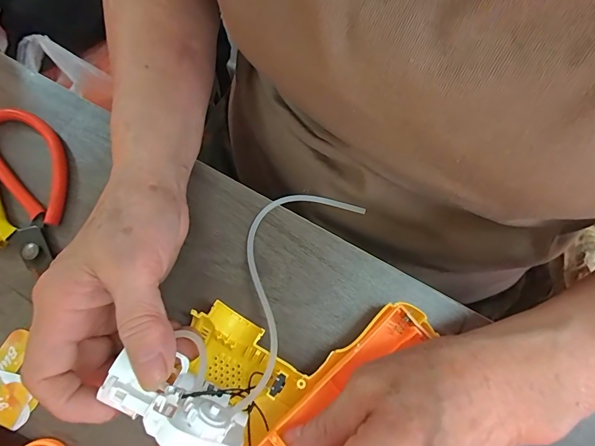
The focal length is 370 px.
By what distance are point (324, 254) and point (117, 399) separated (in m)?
0.140

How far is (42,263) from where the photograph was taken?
23.3cm

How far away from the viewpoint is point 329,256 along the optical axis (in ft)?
0.803

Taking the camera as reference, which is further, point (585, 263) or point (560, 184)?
point (585, 263)

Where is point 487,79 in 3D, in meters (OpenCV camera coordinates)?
(0.071, -0.053, 0.141)

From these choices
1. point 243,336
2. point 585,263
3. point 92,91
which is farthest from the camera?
point 92,91

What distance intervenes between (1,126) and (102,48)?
1.009 feet

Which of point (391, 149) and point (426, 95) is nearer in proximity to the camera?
point (426, 95)

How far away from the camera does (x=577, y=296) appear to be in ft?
0.618

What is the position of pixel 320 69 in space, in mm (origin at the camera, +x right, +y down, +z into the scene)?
(10, -69, 170)

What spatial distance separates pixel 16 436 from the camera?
0.212 meters

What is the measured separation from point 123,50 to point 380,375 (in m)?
0.238

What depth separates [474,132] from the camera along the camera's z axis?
0.153 meters

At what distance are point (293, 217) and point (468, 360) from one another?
134 mm

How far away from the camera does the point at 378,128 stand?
0.175m

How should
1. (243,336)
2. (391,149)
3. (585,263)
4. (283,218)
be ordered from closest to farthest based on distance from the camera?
(391,149)
(243,336)
(283,218)
(585,263)

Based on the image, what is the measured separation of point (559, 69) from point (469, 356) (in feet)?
0.386

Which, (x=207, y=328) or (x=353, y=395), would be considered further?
(x=207, y=328)

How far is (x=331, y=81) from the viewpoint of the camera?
6.73 inches

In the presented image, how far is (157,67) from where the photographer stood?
0.742 feet

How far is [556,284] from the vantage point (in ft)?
1.247

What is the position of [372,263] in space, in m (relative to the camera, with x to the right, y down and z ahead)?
(0.049, 0.026, 0.243)

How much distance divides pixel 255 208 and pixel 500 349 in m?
0.161
